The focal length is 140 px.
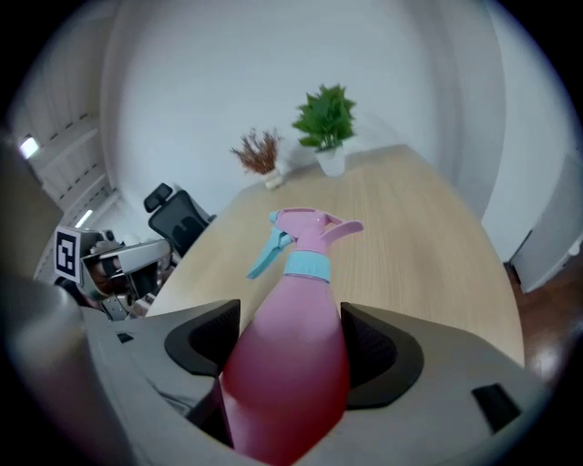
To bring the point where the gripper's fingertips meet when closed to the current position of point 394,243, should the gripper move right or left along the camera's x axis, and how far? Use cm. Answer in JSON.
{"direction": "right", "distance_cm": 20.9}

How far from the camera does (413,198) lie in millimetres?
265

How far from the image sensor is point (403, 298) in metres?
0.159

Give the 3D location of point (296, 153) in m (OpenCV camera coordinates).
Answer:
(0.045, -0.481, 0.754)

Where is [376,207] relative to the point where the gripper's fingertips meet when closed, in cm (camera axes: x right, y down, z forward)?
(22.5, -11.9, 19.8)

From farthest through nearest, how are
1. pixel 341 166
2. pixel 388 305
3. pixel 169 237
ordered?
1. pixel 169 237
2. pixel 341 166
3. pixel 388 305

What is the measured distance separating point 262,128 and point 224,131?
32.8 centimetres

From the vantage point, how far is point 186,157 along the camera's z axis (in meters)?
1.100

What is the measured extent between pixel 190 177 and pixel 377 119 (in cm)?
174.0

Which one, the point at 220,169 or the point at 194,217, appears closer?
the point at 220,169

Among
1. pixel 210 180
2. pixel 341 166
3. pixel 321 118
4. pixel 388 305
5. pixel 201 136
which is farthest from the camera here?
pixel 210 180

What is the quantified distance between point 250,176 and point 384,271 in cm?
108.9

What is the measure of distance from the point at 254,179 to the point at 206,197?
853 millimetres

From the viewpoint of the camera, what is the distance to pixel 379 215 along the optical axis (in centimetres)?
28.5

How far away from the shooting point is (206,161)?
107.1 cm

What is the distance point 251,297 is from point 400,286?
11.52 inches

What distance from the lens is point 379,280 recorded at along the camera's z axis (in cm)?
19.6

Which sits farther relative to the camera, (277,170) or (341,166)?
(277,170)

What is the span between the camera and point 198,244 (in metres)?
0.717

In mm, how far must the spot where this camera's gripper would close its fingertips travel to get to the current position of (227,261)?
396

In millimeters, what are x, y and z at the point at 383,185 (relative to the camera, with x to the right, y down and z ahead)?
(278, -143, 348)

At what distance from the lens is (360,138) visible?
549 mm

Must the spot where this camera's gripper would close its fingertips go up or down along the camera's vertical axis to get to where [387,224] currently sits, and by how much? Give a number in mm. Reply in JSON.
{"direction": "up", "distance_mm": 73}

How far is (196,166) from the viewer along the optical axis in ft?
3.766

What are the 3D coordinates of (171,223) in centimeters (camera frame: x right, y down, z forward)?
(-169.9, -14.7, 163.5)

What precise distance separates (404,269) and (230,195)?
1412mm

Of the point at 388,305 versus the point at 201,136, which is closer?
the point at 388,305
